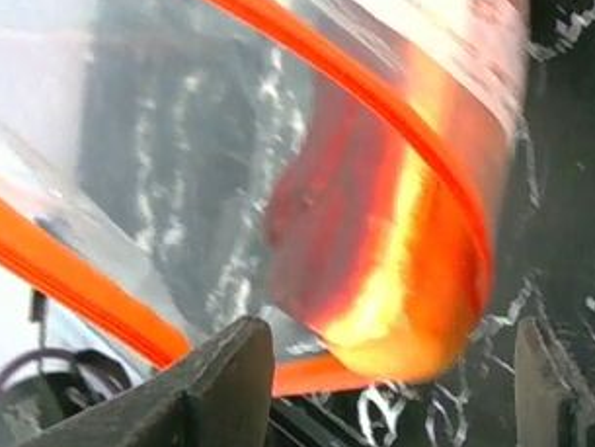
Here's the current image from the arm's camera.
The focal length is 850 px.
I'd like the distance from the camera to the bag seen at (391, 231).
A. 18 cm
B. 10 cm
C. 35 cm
A.
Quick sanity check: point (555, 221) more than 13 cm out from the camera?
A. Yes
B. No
A.
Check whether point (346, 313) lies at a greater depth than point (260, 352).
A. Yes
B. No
A.
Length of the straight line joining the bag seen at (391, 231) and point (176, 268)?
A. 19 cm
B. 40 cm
B.
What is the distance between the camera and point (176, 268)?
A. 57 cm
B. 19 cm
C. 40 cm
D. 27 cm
A.
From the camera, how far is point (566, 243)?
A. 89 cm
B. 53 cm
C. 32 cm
C.
